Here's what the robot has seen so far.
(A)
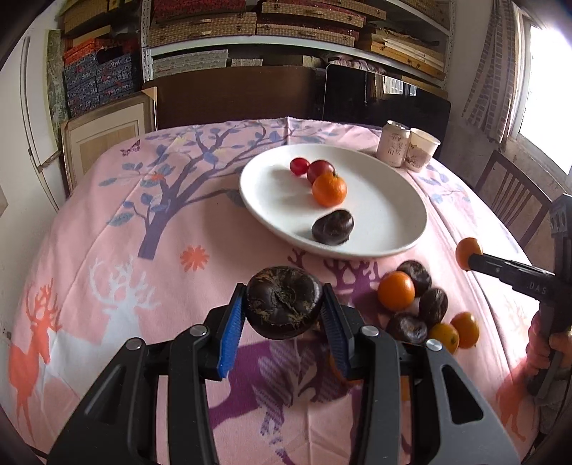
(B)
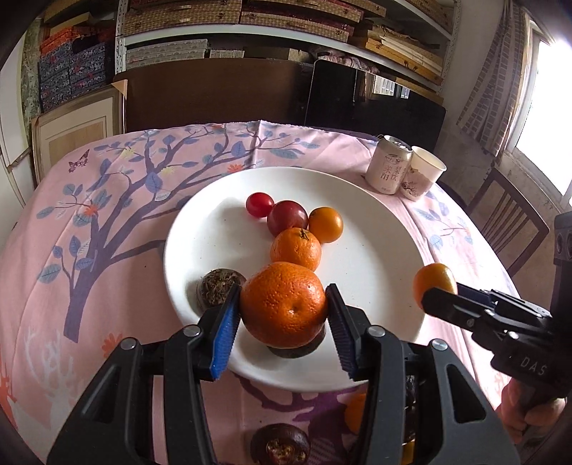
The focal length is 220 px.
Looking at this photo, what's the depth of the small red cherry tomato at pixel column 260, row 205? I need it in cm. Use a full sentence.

The z-distance from the camera to the small red cherry tomato at pixel column 260, row 205 is 23.0 cm.

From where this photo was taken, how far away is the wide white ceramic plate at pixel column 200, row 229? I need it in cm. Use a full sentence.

The distance from the camera to the wide white ceramic plate at pixel column 200, row 229 is 20.8 cm.

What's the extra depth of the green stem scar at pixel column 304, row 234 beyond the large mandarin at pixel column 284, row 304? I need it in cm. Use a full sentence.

From the viewpoint, the green stem scar at pixel column 304, row 234 is farther than the large mandarin at pixel column 284, row 304 by approximately 9.0 cm.

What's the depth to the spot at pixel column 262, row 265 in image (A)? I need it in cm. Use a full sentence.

Looking through the camera, the spot at pixel column 262, row 265 in image (A) is about 21.6 cm away.

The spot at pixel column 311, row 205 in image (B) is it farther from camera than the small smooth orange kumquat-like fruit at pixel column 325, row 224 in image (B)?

yes

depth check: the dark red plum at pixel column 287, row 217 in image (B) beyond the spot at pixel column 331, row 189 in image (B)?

no

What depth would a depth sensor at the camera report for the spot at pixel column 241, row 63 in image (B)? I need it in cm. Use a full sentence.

The range from the camera to the spot at pixel column 241, row 63 in image (B) is 73.7 cm.

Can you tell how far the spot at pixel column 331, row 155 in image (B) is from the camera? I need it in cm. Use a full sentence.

The distance from the camera to the spot at pixel column 331, row 155 in image (B) is 40.7 cm.

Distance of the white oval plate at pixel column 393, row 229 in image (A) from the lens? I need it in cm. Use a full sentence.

The camera is separated from the white oval plate at pixel column 393, row 229 in image (A) by 26.1 cm.

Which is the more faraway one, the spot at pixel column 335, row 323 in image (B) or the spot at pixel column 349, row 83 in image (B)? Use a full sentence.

Given the spot at pixel column 335, row 323 in image (B) and the spot at pixel column 349, row 83 in image (B), the farther one from the lens is the spot at pixel column 349, row 83 in image (B).

